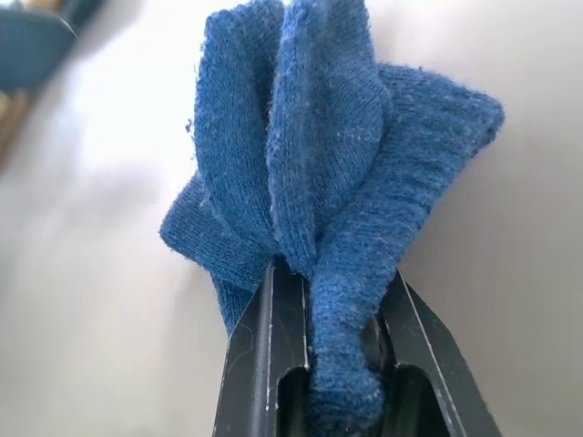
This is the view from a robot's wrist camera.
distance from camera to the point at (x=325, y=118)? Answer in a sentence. From the viewpoint of this photo, the point at (x=325, y=118) is 8.1 cm away.
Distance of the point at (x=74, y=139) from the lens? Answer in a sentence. The camera sees the point at (x=74, y=139) at a depth of 21.1 cm.
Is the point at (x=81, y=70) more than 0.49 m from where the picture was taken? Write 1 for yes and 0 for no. 0
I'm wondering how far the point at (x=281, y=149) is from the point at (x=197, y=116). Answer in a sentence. The Euclidean distance from the point at (x=197, y=116) to the point at (x=281, y=149) measures 2.0 cm.
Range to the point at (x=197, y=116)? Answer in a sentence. The camera sees the point at (x=197, y=116) at a depth of 7.6 cm.
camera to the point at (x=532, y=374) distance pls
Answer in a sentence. In this image, the depth of the point at (x=532, y=374) is roughly 7.2 cm.
